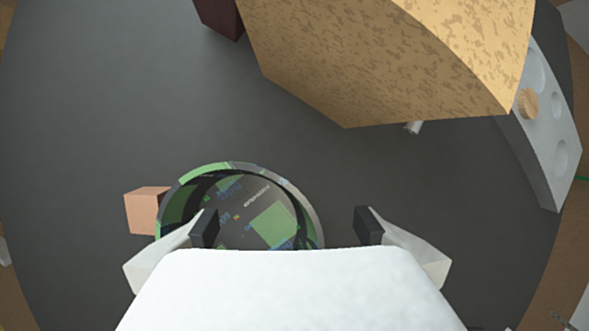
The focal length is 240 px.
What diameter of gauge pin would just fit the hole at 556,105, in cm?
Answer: 3
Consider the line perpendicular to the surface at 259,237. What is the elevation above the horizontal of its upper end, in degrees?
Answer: 90
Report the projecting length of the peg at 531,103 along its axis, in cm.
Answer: 1
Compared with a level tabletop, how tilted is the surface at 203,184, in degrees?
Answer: 74
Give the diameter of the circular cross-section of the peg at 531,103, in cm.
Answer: 3
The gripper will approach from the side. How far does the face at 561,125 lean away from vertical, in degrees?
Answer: 90
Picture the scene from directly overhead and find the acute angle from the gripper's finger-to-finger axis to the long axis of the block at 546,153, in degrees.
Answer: 40
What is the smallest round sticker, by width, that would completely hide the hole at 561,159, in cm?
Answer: 5
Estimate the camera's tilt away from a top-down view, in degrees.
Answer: 7
